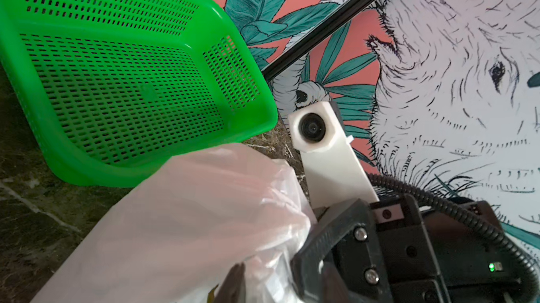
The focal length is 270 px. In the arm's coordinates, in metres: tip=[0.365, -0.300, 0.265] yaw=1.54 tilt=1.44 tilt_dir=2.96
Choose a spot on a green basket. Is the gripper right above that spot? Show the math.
Green basket: pixel (139, 85)
Spot straight below the gripper: (262, 281)
Gap right in the picture ≈ -0.053 m
Gap up in the picture ≈ 0.307 m
Picture right, in the arm's axes = (cos(yaw), sin(yaw)) = (cos(1.54), sin(1.54)) = (0.031, 1.000)
Picture up, in the arm's axes = (-sin(yaw), cos(yaw)) = (-1.000, 0.031)
Move = gap right · picture right + gap up · picture up = -0.053 · (0.031, 1.000) + 0.307 · (-1.000, 0.031) = (-0.309, -0.043) m
Goal = tip + move = (0.365, -0.300) + (-0.309, -0.043) = (0.056, -0.343) m
Distance to move = √((-0.309)² + (-0.043)²) = 0.312 m
Lined up (within 0.02 m)? 0.312 ≥ 0.02, so no
